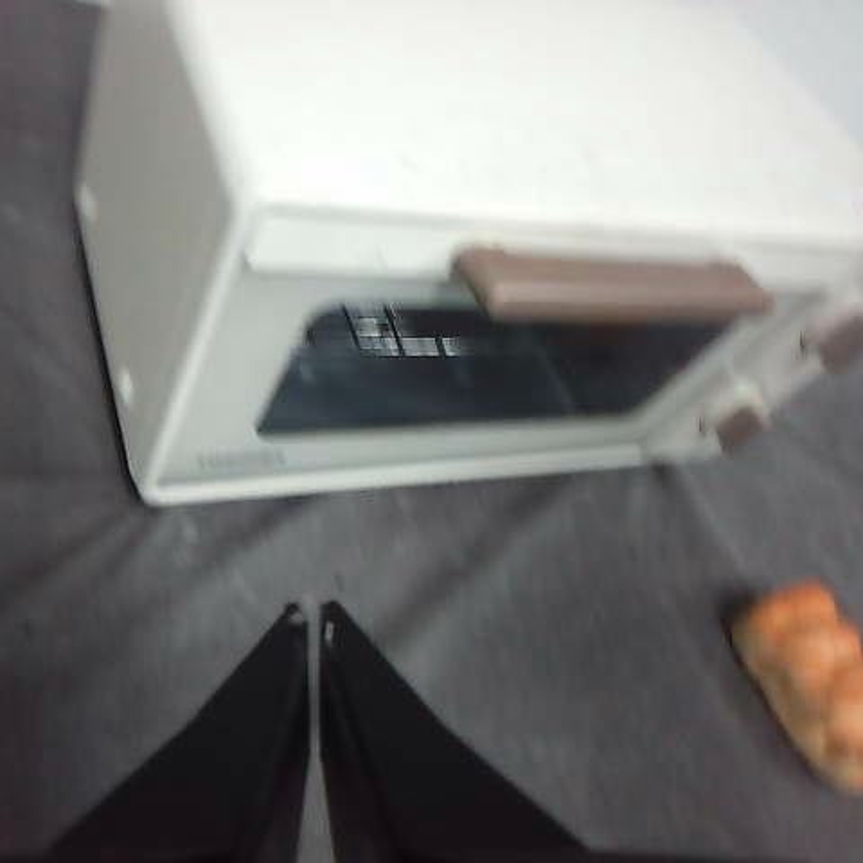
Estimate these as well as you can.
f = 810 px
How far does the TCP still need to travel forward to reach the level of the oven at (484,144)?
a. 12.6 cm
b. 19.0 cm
b.
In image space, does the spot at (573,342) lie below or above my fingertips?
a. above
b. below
a.
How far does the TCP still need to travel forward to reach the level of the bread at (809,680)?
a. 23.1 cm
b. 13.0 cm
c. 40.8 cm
a.
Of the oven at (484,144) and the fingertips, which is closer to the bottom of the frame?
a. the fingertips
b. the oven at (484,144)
a.
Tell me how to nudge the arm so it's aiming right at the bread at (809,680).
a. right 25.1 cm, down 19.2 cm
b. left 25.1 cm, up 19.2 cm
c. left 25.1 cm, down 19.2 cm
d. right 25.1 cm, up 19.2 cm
a.
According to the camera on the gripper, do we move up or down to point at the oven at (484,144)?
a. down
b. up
b.
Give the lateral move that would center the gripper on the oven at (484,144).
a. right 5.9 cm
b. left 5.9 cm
a.
